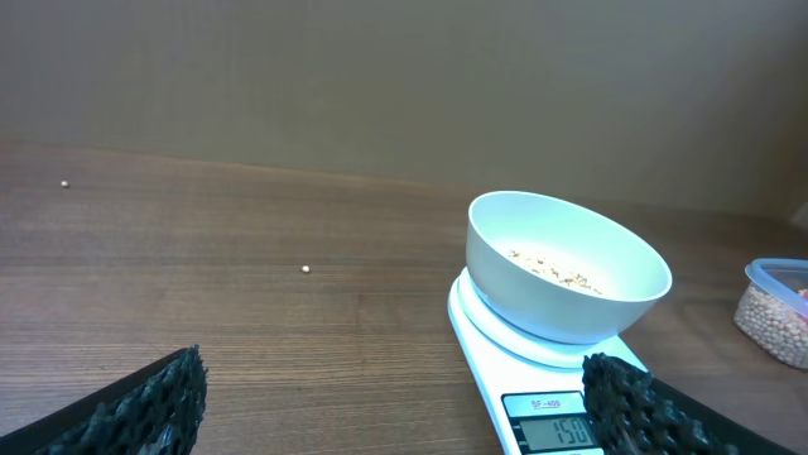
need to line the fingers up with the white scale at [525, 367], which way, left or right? right
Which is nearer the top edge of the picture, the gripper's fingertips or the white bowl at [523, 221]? the white bowl at [523, 221]
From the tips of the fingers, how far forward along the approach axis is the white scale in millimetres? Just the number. 164
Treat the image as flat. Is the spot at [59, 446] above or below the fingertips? below
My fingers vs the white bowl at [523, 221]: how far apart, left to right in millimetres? right: 120
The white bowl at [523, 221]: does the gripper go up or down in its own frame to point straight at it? down
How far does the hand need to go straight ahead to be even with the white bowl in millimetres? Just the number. 308
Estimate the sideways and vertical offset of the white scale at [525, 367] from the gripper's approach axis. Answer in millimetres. right: 93; down: 161
